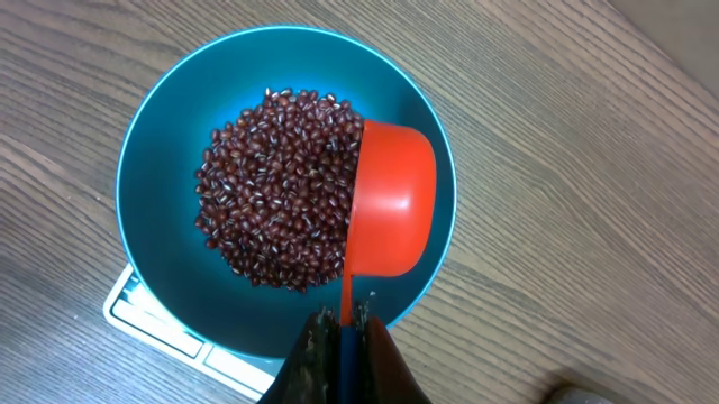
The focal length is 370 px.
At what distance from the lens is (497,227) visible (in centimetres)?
30.5

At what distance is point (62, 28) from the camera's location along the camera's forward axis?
25.3 centimetres

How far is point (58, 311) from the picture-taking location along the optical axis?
25.9cm

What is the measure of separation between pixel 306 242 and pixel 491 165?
6.74 inches

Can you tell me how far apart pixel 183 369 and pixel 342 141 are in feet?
0.686

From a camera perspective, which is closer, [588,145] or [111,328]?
[111,328]

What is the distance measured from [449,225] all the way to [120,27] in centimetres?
26.6

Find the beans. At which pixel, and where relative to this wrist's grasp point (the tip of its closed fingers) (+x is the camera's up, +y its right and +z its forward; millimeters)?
(275, 192), offset (40, -49, 127)

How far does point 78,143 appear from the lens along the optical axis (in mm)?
257

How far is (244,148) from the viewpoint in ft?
0.744

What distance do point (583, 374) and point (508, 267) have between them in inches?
4.89

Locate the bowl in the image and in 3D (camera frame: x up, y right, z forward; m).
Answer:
(157,225), at (-0.013, -0.105, 0.192)

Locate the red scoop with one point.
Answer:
[392,208]

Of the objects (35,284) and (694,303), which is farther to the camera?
(694,303)

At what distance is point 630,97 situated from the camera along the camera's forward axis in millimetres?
320

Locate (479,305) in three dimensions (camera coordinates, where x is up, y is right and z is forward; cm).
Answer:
(-8.9, 10.3, 30.6)

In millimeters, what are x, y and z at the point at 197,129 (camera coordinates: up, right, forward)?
(42, -94, 214)

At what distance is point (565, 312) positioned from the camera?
1.042 ft

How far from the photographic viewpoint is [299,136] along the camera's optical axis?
224 millimetres

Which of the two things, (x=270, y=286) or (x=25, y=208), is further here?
(x=25, y=208)
